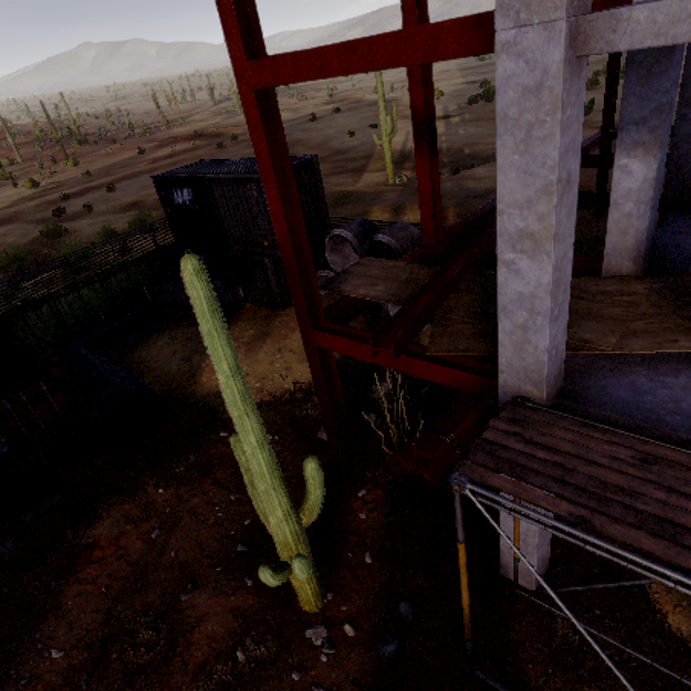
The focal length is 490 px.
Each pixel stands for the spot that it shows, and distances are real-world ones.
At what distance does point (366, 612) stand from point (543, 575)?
120 inches

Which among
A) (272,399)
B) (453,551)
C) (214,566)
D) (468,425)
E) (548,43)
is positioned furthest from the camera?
(272,399)

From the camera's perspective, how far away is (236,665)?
757 cm

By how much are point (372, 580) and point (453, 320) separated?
4785 millimetres

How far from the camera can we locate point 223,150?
77.2m

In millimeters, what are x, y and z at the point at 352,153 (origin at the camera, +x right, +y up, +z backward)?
(875, 22706, -59123)

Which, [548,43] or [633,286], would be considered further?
[633,286]

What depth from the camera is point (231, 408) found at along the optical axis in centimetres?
606

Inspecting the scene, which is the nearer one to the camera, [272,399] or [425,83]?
[425,83]

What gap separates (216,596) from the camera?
28.0 feet

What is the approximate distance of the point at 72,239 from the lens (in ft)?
146

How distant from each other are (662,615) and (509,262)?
6106 millimetres

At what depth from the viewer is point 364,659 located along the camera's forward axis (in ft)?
24.2

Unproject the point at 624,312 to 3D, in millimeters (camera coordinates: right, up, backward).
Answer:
(4125, 476, -7123)

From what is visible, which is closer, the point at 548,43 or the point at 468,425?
the point at 548,43

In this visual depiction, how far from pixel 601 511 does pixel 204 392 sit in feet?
40.2

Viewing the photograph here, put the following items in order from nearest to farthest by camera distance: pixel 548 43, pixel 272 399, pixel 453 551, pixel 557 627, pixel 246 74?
pixel 548 43
pixel 246 74
pixel 557 627
pixel 453 551
pixel 272 399

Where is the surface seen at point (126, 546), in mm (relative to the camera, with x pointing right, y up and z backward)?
(-4551, -4193, -10158)

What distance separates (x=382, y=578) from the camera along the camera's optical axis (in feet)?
27.9

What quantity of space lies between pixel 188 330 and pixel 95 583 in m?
9.87

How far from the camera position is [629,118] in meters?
7.32

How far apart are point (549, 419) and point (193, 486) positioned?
8.64 m

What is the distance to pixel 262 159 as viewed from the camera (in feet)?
23.8
